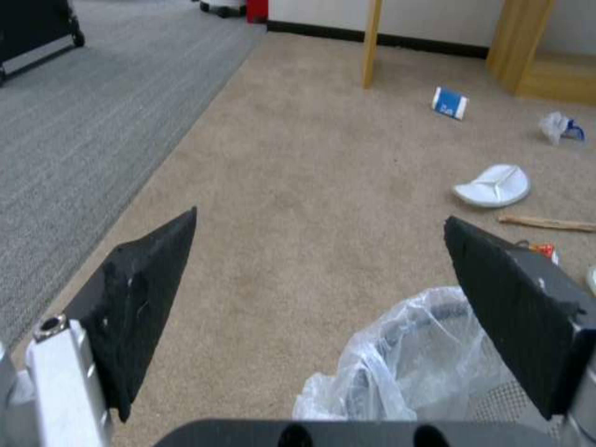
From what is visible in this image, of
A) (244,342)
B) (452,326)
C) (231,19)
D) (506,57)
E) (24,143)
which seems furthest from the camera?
(231,19)

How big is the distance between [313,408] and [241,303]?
0.382m

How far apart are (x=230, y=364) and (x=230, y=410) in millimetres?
54

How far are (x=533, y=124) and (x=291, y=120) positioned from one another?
2.945 ft

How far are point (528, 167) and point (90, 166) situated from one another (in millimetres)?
1227

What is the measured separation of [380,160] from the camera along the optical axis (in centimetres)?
86.2

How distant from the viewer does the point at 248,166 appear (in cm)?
79.6

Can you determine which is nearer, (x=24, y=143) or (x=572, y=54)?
(x=24, y=143)

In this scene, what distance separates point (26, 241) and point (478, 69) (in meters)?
1.834

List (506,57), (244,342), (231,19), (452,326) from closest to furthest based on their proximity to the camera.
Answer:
(452,326) → (244,342) → (506,57) → (231,19)

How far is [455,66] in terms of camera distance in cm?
153.6

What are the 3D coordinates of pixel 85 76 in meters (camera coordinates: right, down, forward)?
(-0.842, -0.443, 1.171)

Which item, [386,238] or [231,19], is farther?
[231,19]

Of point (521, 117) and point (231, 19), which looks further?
point (231, 19)

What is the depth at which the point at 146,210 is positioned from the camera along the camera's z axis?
661mm

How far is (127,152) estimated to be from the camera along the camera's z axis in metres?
0.828

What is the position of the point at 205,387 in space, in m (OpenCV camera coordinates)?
(-0.132, 0.169, 0.423)

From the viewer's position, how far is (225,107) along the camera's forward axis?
1029 millimetres

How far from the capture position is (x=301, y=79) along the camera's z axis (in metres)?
1.263

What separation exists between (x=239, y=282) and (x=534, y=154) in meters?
0.975

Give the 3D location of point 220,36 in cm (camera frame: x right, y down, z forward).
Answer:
(-43.7, -77.9, 164.2)

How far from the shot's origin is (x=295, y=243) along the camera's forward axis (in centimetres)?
61.8

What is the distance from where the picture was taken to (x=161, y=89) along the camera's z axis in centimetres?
112.2
